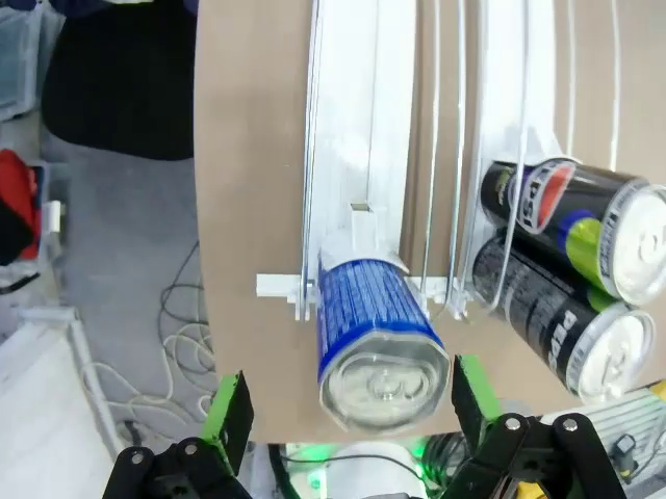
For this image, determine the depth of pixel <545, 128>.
roughly 243 mm

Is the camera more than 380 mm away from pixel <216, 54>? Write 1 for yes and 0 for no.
0

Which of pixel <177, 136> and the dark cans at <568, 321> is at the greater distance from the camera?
pixel <177, 136>

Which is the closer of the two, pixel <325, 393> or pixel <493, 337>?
pixel <325, 393>

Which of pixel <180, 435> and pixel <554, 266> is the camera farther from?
pixel <180, 435>

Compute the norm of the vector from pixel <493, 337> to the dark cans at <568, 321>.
roughly 153 mm

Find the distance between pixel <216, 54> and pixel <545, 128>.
roughly 243 mm

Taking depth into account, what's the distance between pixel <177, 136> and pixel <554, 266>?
roughly 714 mm

